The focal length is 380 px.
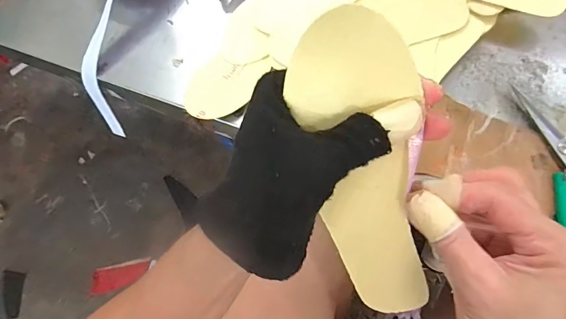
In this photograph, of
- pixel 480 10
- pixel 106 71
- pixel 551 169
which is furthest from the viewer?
pixel 106 71

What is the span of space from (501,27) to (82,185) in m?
1.161

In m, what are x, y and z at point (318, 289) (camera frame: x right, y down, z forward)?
(0.042, 0.147, 0.433)

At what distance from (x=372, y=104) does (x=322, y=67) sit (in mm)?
29

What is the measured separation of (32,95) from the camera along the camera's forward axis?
1.310 meters

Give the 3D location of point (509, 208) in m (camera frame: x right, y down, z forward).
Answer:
(0.112, 0.024, 0.182)

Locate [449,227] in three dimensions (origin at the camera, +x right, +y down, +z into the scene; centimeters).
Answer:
(8.4, 3.4, 18.8)

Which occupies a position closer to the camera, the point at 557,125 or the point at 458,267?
the point at 458,267

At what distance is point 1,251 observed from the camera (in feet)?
3.692

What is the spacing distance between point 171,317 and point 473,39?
35.3cm

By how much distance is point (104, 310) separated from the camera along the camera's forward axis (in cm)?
24.8

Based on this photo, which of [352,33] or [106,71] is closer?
[352,33]

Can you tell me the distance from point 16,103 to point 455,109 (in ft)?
4.743

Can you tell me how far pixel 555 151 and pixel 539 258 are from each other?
7.71 inches

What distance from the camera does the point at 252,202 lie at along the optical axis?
18.1 cm

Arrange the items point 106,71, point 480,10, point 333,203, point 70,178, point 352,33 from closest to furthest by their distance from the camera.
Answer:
1. point 352,33
2. point 333,203
3. point 480,10
4. point 106,71
5. point 70,178

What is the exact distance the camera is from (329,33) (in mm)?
169

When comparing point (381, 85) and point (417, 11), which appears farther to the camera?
point (417, 11)

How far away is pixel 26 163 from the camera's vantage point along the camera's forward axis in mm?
1308

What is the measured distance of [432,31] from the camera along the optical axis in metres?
0.371

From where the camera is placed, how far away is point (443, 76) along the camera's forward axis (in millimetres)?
360

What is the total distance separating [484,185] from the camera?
188 mm

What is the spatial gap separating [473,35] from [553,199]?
17.0cm
